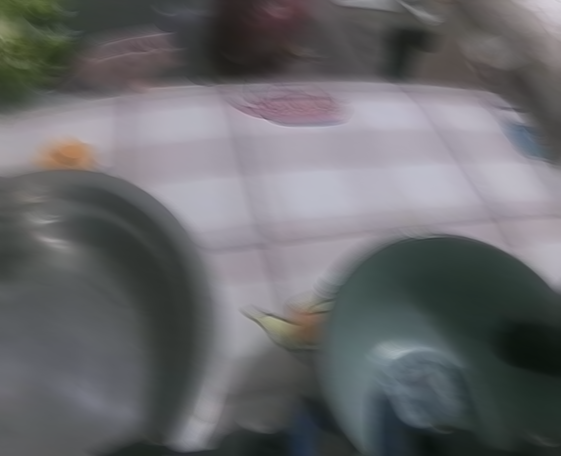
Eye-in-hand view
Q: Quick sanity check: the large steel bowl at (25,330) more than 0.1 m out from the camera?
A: Yes
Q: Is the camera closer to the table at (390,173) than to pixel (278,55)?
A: Yes
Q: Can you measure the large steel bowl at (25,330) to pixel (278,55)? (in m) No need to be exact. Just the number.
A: 0.34
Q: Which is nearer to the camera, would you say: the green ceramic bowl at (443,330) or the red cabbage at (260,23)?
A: green ceramic bowl
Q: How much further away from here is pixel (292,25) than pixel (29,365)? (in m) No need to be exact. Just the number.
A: 0.24
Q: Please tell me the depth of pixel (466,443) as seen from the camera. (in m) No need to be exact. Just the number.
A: 0.09
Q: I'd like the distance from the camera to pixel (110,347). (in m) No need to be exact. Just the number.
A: 0.20
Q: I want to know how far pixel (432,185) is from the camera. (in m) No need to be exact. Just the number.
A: 0.30
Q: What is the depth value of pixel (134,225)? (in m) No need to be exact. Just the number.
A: 0.21
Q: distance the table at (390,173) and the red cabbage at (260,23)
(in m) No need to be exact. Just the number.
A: 0.21
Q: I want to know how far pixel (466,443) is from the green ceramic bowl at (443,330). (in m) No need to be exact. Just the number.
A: 0.11
